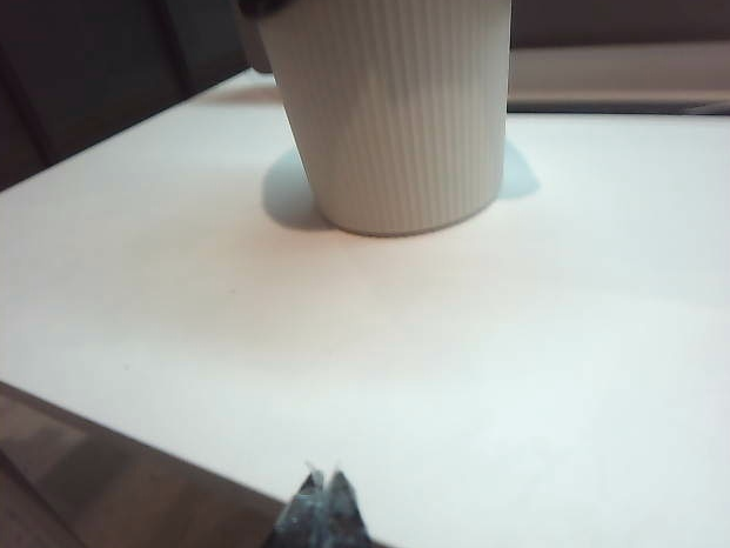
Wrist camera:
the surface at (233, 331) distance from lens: 406 mm
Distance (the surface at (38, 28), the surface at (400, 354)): 3053 mm
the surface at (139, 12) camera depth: 3044 mm
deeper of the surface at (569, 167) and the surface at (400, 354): the surface at (569, 167)
